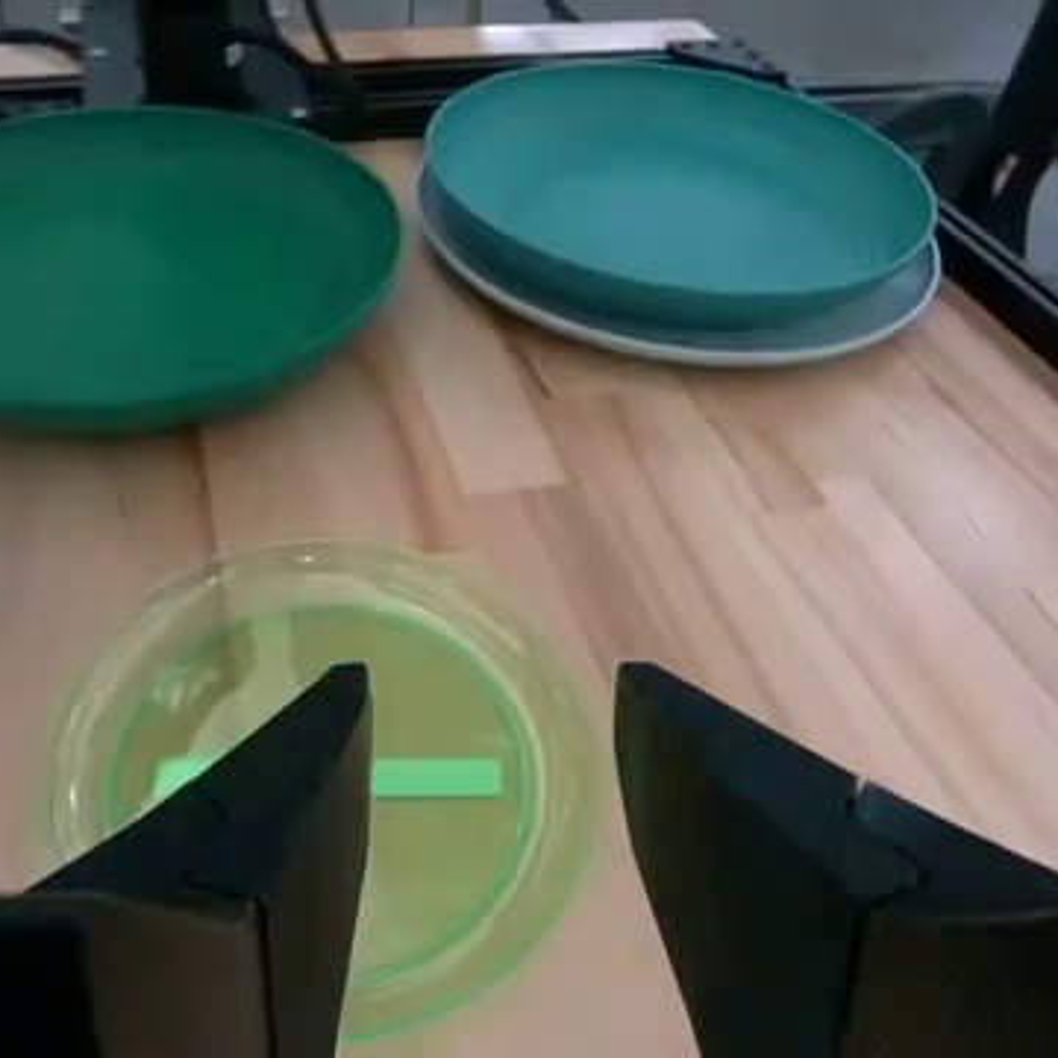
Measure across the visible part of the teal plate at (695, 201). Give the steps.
Real size ≈ 23.3 cm
Edge pixels: (431, 161), (929, 233)
Size in pixels = √((929 − 431)² + (233 − 161)²) = 503 px
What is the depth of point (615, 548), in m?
0.338
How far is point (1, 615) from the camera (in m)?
0.305
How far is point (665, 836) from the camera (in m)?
0.091
